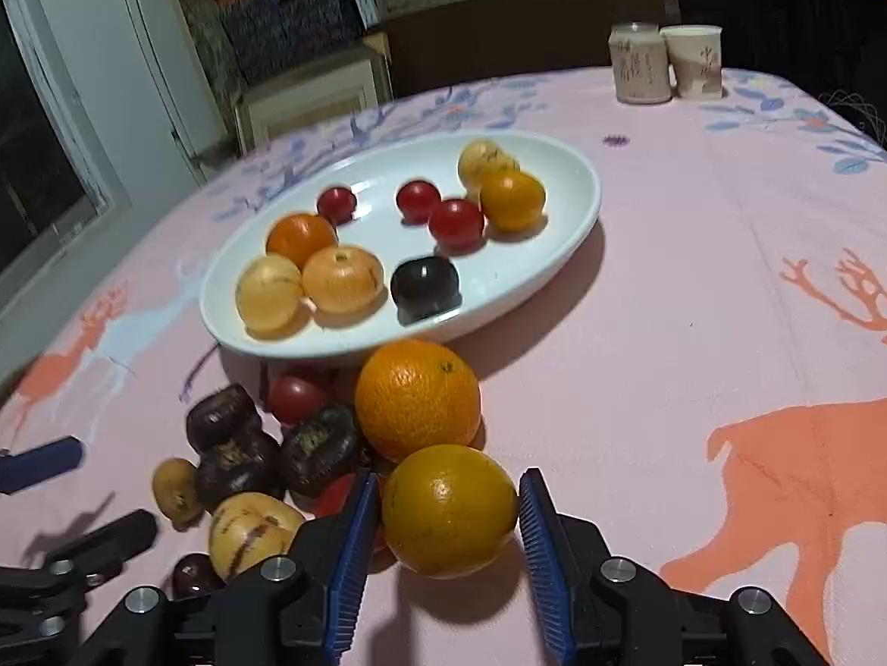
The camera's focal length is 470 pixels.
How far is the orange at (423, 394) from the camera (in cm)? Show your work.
Physical span ≈ 4.5 cm
Opposite edges: (355, 411), (477, 381)
Apparent span = √((477 - 355)² + (411 - 381)²) = 126 px
Distance = focal length · physical span / apparent span = 470 · 4.5 / 126 = 16.8 cm
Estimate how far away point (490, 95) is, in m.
0.549
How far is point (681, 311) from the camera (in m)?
0.200
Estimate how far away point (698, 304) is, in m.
0.200
